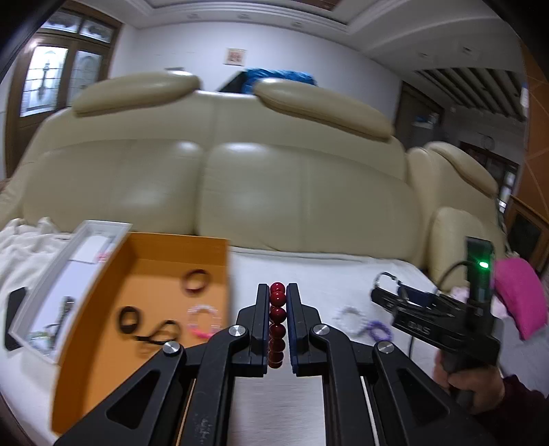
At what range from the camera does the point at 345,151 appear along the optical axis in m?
0.608

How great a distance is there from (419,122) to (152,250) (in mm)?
5176

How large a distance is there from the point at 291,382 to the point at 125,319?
9.81 inches

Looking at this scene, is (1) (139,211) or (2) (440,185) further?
(2) (440,185)

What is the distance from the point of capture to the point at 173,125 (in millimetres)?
513

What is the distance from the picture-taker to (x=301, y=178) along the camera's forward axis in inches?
19.10

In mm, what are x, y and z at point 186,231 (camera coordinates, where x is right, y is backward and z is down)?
(-210, -474, -11)

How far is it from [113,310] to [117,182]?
0.328 meters

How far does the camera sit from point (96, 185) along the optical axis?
1.260 feet

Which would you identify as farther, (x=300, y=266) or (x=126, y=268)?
(x=300, y=266)

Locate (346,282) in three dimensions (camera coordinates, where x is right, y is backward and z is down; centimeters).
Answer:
(15.1, -41.8, 9.9)

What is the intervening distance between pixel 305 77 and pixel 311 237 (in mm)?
805

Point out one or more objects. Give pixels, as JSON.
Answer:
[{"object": "white tray", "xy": [69, 270]}, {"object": "dark red sleeve", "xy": [515, 412]}, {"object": "green light", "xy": [484, 264]}, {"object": "red bead bracelet", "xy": [277, 319]}, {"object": "pink-and-white bead bracelet", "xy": [202, 320]}, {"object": "dark ring-shaped band", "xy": [196, 281]}]

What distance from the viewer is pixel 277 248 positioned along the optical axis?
473mm

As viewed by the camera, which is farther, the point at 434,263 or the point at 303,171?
the point at 434,263

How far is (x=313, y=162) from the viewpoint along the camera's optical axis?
50.9 cm

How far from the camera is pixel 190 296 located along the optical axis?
0.304 metres

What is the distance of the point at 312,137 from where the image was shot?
586mm
